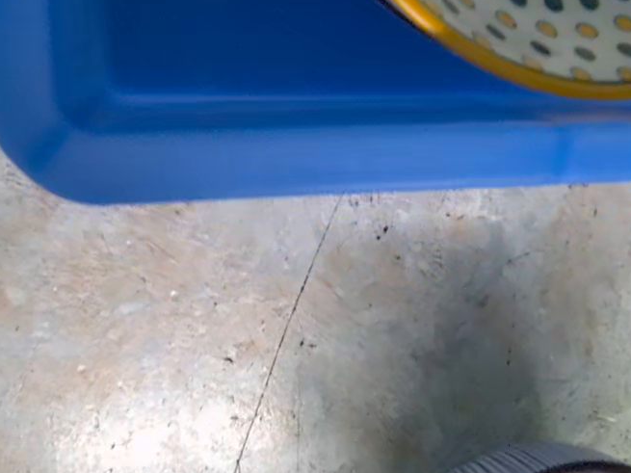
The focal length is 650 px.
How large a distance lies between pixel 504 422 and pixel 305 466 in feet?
0.274

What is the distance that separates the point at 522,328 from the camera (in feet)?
0.842

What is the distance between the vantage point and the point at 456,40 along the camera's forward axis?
0.148 metres

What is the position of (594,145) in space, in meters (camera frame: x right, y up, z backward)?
(0.057, 0.017, -0.133)

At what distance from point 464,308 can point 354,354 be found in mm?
46

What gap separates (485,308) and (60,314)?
153 mm

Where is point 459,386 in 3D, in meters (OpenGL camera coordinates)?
(0.056, -0.056, -0.255)

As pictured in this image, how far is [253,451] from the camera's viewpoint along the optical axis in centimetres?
23.7

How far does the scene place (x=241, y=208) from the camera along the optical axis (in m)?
0.218

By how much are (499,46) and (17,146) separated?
110 millimetres

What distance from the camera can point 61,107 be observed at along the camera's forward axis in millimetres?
108

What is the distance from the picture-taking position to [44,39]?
0.341ft

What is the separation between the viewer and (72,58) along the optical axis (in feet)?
0.374

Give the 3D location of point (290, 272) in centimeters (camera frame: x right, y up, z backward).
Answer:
(-0.9, -1.2, -22.7)

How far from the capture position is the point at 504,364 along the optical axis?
25.8 cm

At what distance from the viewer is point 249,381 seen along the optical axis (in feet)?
0.759
